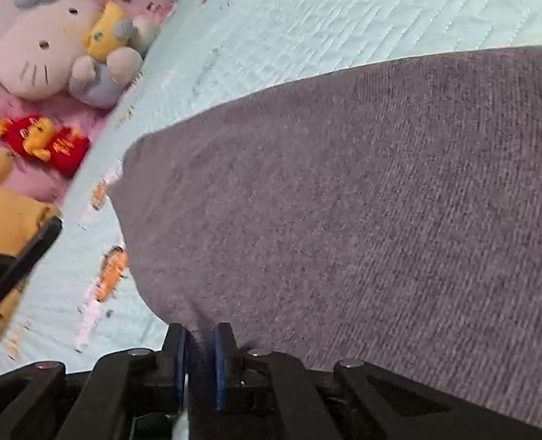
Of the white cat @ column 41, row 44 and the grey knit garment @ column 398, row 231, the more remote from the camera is the white cat.
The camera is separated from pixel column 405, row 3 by 21.8 centimeters.
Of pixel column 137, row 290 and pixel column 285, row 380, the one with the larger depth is pixel column 137, row 290.
